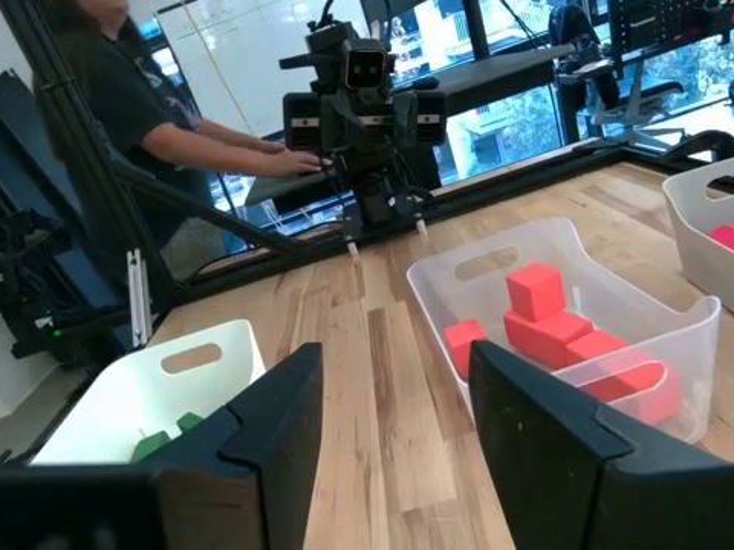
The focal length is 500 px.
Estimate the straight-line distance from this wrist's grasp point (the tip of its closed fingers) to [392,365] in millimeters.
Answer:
342

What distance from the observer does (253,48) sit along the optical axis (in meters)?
3.335

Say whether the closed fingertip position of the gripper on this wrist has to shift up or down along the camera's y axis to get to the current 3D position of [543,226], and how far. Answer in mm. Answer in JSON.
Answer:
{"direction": "up", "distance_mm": 59}

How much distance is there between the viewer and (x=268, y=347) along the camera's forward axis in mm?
554

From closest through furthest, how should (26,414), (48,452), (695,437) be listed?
(695,437) → (48,452) → (26,414)

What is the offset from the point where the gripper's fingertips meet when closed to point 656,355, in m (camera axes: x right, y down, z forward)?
(0.135, 0.021, 0.137)

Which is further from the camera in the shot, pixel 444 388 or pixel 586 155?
pixel 586 155

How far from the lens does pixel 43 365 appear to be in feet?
10.107

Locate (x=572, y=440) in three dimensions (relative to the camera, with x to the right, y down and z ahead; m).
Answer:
(0.027, 0.022, 0.065)

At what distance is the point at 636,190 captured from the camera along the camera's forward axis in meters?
0.629

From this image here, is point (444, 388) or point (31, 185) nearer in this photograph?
point (444, 388)

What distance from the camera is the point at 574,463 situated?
0.065 metres

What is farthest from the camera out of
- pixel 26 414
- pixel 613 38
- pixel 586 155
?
pixel 26 414

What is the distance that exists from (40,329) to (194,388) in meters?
0.535

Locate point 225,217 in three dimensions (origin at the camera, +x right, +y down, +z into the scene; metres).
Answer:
(-0.213, -0.086, 0.741)

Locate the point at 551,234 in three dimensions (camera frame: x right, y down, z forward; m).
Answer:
(0.153, -0.034, 0.415)

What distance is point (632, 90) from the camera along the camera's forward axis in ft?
10.811

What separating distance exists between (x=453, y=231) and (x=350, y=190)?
16.1 centimetres

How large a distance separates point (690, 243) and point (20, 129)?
3394 millimetres

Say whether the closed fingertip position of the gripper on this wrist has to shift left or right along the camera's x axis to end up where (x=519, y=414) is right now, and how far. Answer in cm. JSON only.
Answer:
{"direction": "right", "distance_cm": 1.7}

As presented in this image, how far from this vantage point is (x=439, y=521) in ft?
0.940

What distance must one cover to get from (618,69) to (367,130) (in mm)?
2575

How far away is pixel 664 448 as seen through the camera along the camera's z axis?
0.203ft

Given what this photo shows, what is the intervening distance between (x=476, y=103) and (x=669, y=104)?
2.960 m

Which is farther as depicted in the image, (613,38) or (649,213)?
(613,38)

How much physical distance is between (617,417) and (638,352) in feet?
0.657

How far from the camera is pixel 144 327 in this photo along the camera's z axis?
70.7cm
